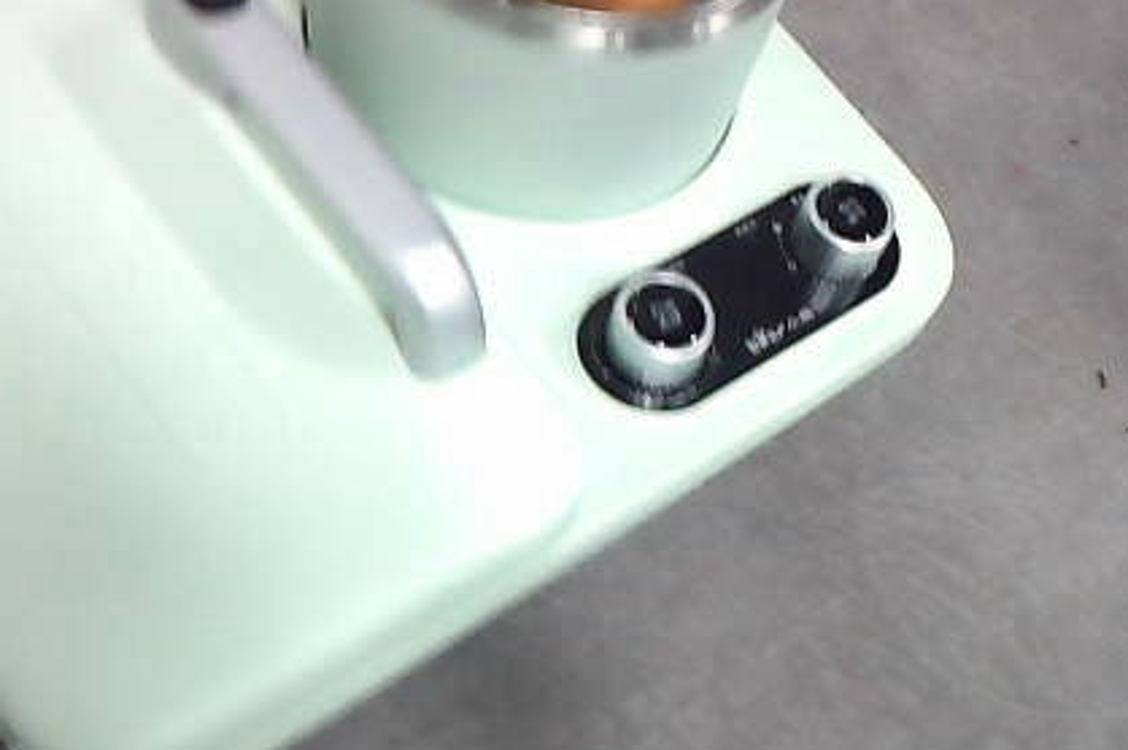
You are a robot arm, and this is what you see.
Grasp planning: width of the knob near (659, 333) in centimeters?
3.4
I want to know how far the knob near (659, 333) is from the camera. Report lengths in centimeters.
38.7
